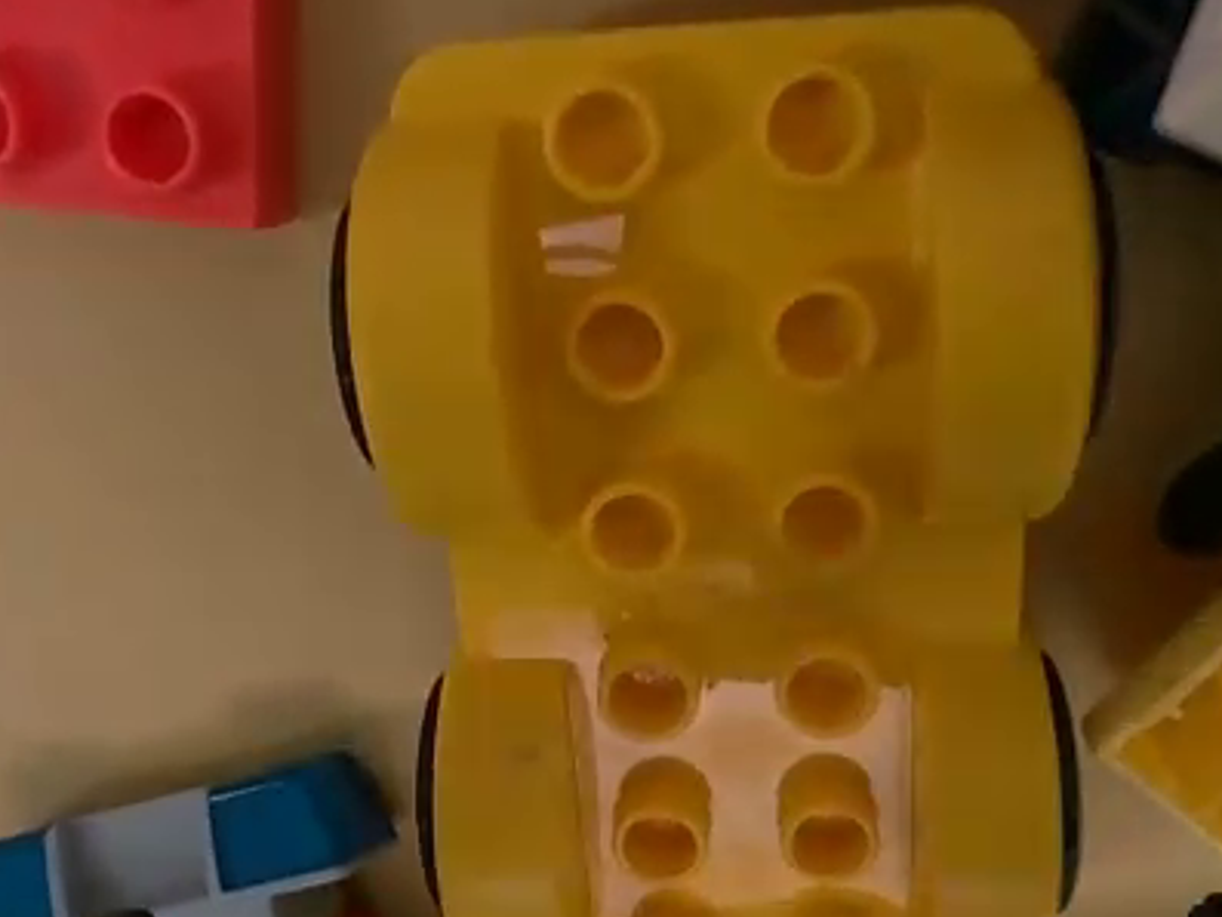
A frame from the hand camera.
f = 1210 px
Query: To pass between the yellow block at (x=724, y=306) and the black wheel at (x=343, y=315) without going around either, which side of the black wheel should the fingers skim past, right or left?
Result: Right.
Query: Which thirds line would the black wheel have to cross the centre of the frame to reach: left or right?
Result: Right.
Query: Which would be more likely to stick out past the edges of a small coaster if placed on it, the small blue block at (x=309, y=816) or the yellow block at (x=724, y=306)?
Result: The yellow block.
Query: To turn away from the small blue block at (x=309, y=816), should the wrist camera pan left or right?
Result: Right.
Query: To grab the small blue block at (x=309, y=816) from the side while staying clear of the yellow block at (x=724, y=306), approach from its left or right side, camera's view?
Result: Left.
